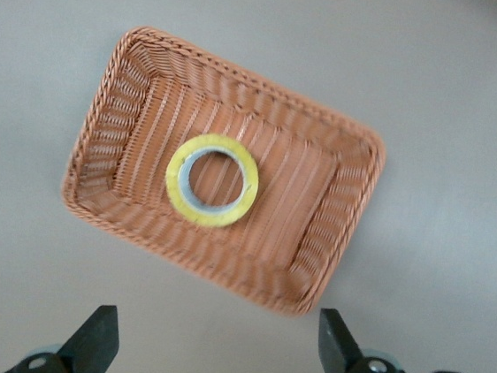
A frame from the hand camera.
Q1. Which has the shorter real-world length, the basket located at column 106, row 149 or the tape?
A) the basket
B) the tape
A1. B

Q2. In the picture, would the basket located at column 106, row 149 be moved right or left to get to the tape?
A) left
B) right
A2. B

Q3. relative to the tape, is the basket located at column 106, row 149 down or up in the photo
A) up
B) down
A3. A

